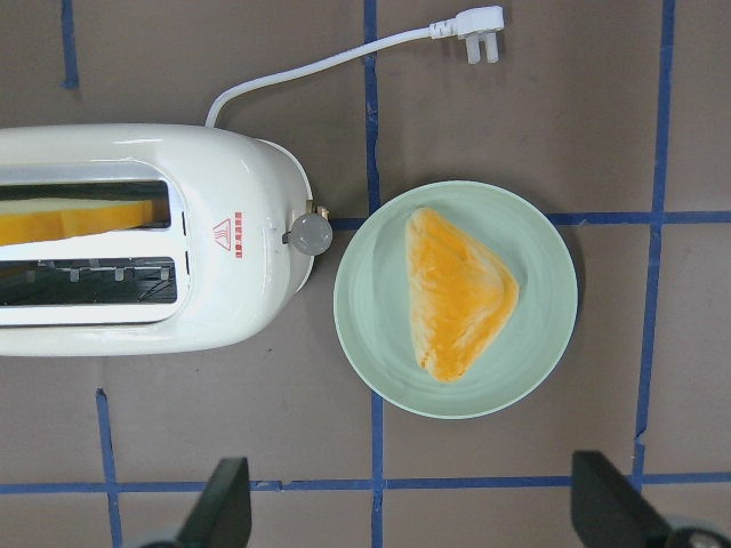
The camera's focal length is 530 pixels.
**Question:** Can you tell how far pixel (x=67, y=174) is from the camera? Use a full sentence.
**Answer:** Pixel (x=67, y=174) sits 28.6 centimeters from the camera.

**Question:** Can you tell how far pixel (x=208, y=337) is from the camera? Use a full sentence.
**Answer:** Pixel (x=208, y=337) sits 29.9 centimeters from the camera.

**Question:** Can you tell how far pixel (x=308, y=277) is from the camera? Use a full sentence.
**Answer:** Pixel (x=308, y=277) sits 45.4 centimeters from the camera.

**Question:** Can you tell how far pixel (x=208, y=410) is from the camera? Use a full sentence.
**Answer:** Pixel (x=208, y=410) sits 47.4 centimeters from the camera.

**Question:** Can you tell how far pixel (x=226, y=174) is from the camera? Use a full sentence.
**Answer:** Pixel (x=226, y=174) sits 28.4 centimeters from the camera.

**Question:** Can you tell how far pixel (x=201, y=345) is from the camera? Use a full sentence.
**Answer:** Pixel (x=201, y=345) sits 30.2 centimeters from the camera.

